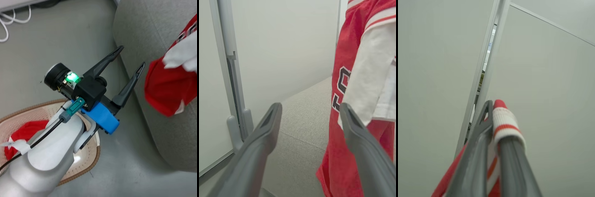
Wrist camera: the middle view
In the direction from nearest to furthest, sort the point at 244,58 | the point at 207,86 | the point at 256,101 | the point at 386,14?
the point at 386,14 < the point at 207,86 < the point at 244,58 < the point at 256,101

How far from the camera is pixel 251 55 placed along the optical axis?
69.3 centimetres

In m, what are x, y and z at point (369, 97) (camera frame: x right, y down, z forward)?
(0.079, -0.001, 0.156)

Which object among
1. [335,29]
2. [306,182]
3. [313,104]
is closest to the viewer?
[306,182]

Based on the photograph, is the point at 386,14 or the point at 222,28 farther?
the point at 222,28

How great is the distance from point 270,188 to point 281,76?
22.84 inches

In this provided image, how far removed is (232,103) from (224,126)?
3.94 inches

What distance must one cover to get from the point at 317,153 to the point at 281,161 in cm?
11.0

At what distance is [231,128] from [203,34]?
381 mm

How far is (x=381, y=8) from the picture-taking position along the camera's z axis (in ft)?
0.475

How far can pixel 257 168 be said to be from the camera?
0.069 metres

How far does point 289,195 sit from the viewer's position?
41.9 cm

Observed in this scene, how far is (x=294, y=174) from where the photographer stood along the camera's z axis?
37.6 centimetres

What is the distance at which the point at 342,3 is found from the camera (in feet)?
3.926

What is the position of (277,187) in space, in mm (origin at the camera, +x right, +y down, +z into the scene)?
(-57, 257, 443)

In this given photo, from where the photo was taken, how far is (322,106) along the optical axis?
461 millimetres

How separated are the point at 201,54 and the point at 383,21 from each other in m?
0.566

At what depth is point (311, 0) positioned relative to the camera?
3.085ft

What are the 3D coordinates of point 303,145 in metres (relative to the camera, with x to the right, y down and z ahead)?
(0.016, 0.112, 0.364)

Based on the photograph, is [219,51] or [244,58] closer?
[219,51]

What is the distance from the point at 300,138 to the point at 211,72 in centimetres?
41.6

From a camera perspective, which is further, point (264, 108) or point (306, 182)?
point (264, 108)

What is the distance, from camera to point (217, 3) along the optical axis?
1.747 feet
